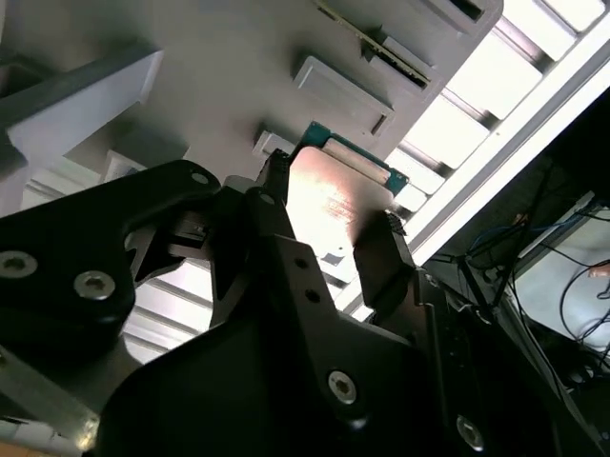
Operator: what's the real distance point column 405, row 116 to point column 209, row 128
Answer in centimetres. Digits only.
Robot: 11.7
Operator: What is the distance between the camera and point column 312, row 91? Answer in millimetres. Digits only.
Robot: 202
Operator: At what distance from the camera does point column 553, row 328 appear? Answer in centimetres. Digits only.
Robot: 136.4
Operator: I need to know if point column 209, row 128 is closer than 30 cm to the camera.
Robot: Yep.
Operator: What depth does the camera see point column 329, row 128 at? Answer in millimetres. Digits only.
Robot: 225
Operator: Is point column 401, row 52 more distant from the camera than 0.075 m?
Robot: Yep.
